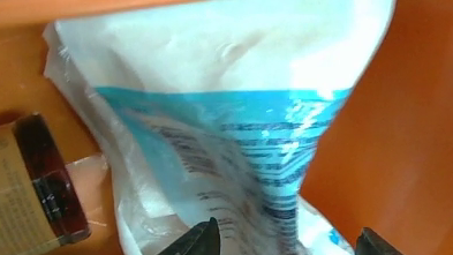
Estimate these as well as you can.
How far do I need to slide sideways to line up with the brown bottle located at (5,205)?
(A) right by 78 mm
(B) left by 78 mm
(B) left by 78 mm
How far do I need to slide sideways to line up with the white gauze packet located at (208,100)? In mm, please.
left by 20 mm
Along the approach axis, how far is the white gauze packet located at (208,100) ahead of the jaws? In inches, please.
0.3 in
